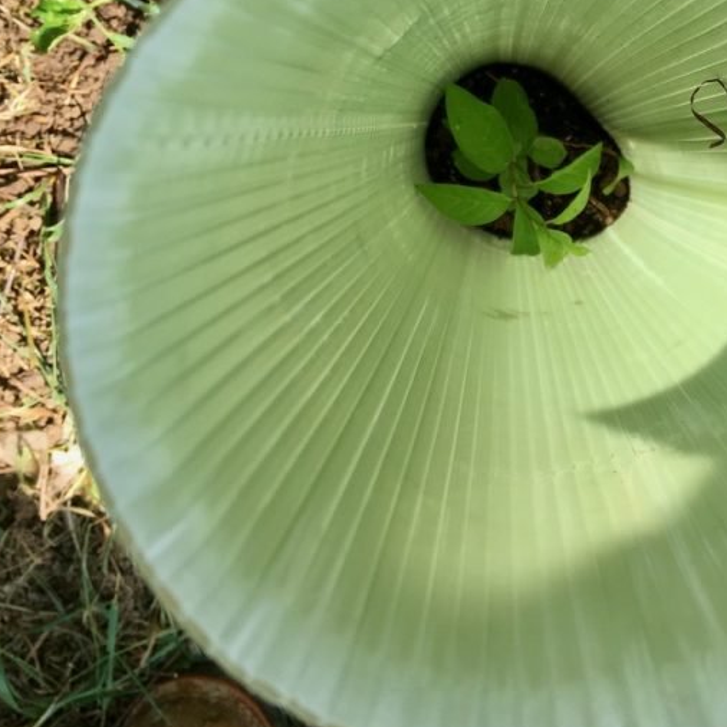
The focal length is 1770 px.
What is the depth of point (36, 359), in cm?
93.1
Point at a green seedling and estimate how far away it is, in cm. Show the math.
Location: (513, 171)
Opposite edges: (444, 95), (586, 252)
Size in the image = sqrt((586 - 444)**2 + (252 - 95)**2) = 212 px
True size ~ 9.2 cm
Distance from the camera = focal length * true size / size in the image = 1770 * 9.2 / 212 = 76.8 cm
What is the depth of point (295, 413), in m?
0.613
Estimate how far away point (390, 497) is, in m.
0.630
